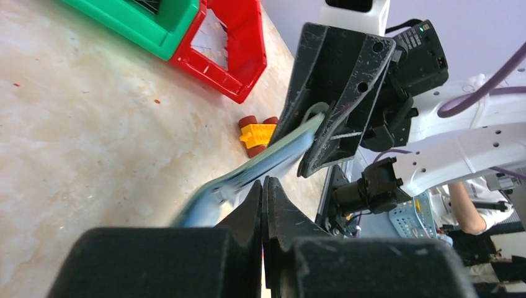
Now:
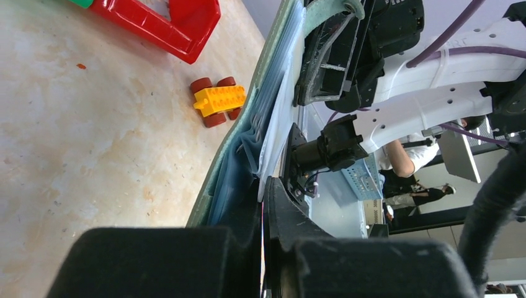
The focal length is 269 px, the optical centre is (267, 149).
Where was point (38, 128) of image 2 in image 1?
[122, 142]
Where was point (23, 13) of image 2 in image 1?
[127, 65]
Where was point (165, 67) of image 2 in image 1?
[219, 106]
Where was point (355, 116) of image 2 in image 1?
[395, 159]
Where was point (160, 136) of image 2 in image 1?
[209, 160]
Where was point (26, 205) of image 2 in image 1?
[106, 196]
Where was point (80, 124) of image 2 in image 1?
[150, 143]
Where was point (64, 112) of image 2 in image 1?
[140, 133]
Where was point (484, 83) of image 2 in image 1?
out of view
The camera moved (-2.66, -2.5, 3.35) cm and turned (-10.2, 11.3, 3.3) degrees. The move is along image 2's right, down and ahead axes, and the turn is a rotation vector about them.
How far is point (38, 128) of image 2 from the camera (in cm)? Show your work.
Same point in image 1: (122, 142)
Lens distortion: small
Corrected for the turn = (122, 142) rotated by (10.2, -11.3, -3.3) degrees = (39, 100)
Shift in y = 100 − 128 = -28 px
Pixels from centre = 100 − 149 = -49 px
Depth = (focal length × move down − pixels from centre × move ahead) / shift = (269 × (-2.5) − (-49) × 3.35) / (-28) = (-672.5 − (-164.15)) / (-28) = -508.35 / (-28) = 18.2 cm
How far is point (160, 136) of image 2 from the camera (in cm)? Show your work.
Same point in image 1: (209, 160)
Lens distortion: small
Corrected for the turn = (209, 160) rotated by (10.2, -11.3, -3.3) degrees = (149, 116)
Shift in y = 116 − 136 = -20 px
Pixels from centre = 116 − 149 = -33 px
Depth = (focal length × move down − pixels from centre × move ahead) / shift = (269 × (-2.5) − (-33) × 3.35) / (-20) = (-672.5 − (-110.55)) / (-20) = -561.95 / (-20) = 28.1 cm
